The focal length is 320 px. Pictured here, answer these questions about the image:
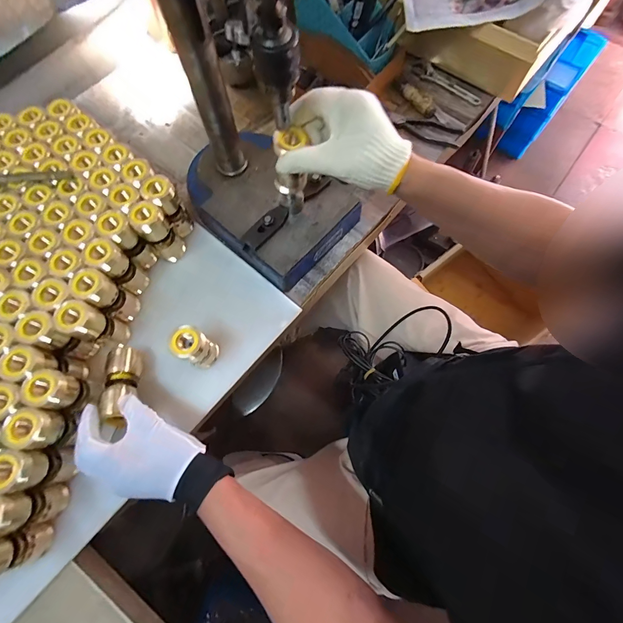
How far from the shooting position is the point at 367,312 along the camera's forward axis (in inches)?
25.62

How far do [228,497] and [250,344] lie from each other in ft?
0.644

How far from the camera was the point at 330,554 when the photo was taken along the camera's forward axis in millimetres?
350

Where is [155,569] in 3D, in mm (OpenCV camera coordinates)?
(-435, 722, 893)

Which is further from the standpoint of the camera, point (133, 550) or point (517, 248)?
point (133, 550)

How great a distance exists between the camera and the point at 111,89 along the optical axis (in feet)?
2.256

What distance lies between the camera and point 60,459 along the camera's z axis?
38.5cm

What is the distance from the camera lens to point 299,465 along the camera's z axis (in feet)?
1.977

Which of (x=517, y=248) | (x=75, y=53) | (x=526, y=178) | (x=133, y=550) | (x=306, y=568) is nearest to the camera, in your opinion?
(x=306, y=568)

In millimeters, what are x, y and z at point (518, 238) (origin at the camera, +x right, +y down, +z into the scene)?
(247, -86, 386)

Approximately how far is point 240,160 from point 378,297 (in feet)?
1.132

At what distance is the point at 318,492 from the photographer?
569 millimetres

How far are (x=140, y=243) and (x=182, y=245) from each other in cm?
5.7

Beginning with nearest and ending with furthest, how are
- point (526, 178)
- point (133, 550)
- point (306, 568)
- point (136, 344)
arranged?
1. point (306, 568)
2. point (136, 344)
3. point (133, 550)
4. point (526, 178)

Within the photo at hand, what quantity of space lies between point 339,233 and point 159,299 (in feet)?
0.936

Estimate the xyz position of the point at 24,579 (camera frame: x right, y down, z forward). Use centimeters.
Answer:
(-32.9, 30.8, 36.9)

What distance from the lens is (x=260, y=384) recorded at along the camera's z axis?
117.8 centimetres

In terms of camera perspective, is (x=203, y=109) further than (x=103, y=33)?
No

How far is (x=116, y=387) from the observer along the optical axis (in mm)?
390

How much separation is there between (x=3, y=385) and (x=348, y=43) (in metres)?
0.688

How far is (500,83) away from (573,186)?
1.222 metres

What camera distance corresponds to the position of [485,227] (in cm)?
38.4

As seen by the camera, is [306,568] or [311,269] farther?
[311,269]
